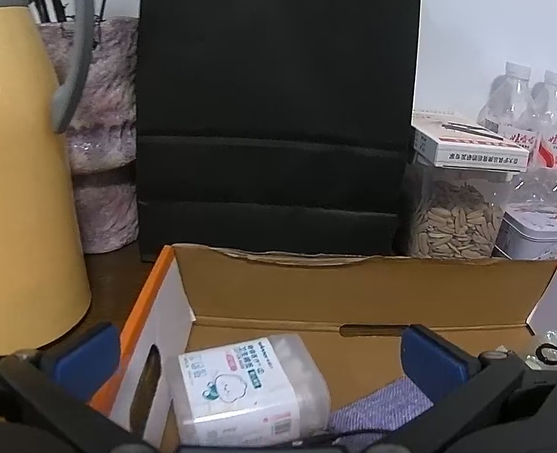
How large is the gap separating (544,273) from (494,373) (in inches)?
11.49

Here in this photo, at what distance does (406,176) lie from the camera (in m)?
0.416

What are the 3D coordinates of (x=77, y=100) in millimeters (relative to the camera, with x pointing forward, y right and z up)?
(258, -132, 84)

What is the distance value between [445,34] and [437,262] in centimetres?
29.2

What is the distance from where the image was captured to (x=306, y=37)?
350 mm

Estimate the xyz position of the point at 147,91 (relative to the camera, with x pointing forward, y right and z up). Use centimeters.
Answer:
(36.7, -11.7, 12.1)

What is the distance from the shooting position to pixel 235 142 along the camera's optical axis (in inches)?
15.21

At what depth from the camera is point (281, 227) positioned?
415mm

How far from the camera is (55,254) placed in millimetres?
290

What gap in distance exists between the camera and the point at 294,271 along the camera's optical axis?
315mm

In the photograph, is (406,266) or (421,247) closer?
(406,266)

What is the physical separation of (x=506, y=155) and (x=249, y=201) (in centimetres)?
23.9

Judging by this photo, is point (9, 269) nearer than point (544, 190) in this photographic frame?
Yes

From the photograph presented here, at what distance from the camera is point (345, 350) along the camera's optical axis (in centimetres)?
31.7

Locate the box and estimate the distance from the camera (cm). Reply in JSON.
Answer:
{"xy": [367, 288], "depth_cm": 32.1}

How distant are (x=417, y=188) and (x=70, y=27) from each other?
1.156 ft

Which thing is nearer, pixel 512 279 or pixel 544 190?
pixel 512 279

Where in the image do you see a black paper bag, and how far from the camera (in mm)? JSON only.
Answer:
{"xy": [278, 94], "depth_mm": 370}

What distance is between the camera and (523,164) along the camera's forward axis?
1.124 ft
